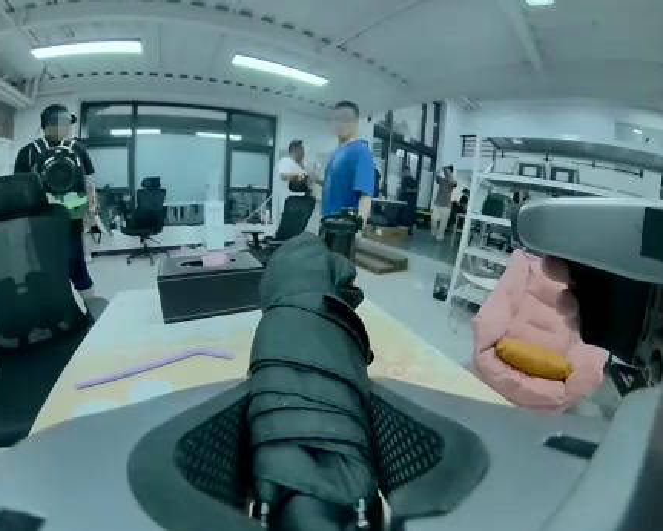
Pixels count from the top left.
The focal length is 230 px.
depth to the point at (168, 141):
3.15 metres.
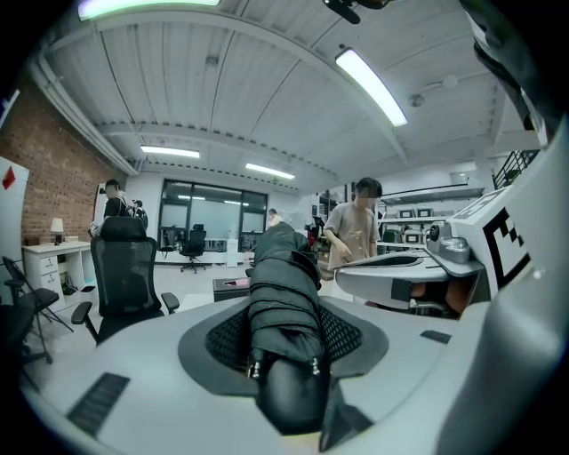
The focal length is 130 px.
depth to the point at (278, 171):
3.07 metres.
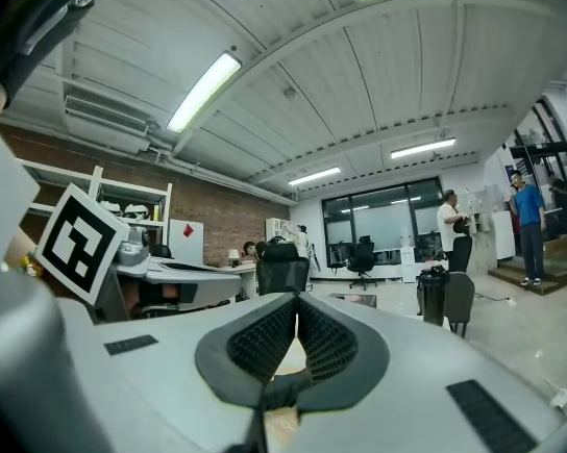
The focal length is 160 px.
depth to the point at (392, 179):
3.66 metres.
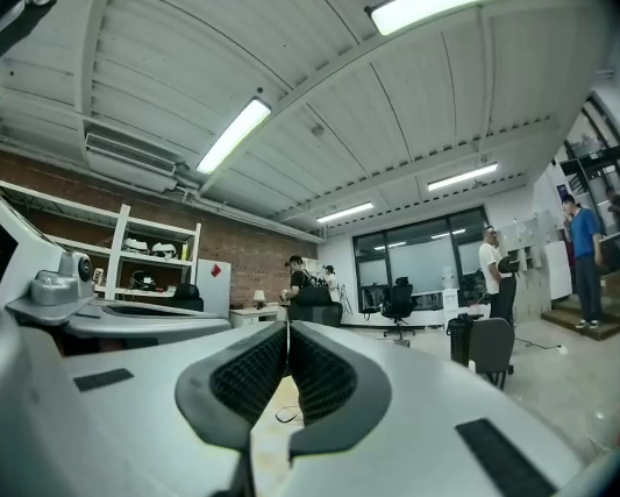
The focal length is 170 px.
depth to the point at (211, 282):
2.34 metres.
